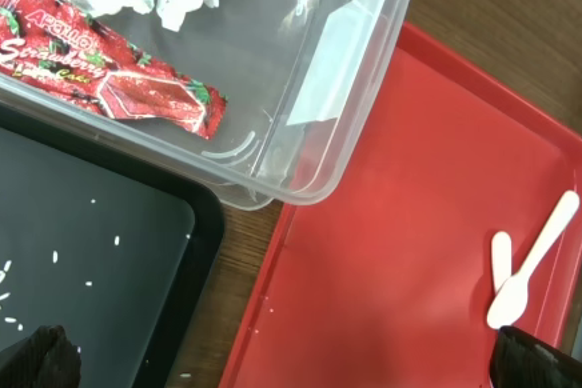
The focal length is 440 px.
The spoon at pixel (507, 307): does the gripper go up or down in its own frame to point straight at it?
down
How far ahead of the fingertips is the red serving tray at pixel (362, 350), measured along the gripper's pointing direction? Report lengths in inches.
6.8 inches
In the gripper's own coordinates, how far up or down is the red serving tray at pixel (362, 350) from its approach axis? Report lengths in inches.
down by 7.0 inches
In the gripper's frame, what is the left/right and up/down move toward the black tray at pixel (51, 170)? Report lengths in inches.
left by 5.2 inches, down by 0.9 inches
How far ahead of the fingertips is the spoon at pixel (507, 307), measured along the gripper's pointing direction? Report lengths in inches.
8.5 inches
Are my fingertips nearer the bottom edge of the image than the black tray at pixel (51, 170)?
yes
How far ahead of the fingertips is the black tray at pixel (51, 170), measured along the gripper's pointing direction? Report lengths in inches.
6.2 inches
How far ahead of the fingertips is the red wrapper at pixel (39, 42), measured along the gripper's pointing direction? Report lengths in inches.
6.9 inches
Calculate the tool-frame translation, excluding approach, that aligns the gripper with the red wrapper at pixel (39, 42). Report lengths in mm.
left by 134 millimeters, up by 45 millimeters
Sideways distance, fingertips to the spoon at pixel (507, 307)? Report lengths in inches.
right by 7.4 inches
